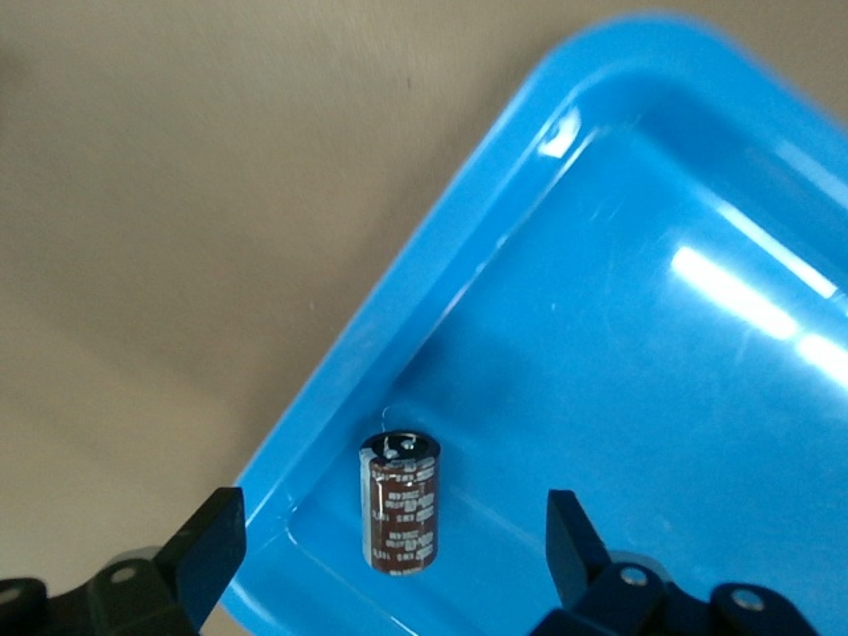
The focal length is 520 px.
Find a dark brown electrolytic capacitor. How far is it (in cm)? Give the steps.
Pixel: (402, 517)
Endpoints: (399, 431), (399, 575)
Size in pixels = 575 - 431 = 144 px
Actual size ≈ 5.2 cm
Distance = focal length * actual size / size in pixels = 520 * 5.2 / 144 = 18.8 cm
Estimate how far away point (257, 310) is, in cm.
20.7
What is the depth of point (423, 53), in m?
0.173
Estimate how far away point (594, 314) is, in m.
0.179
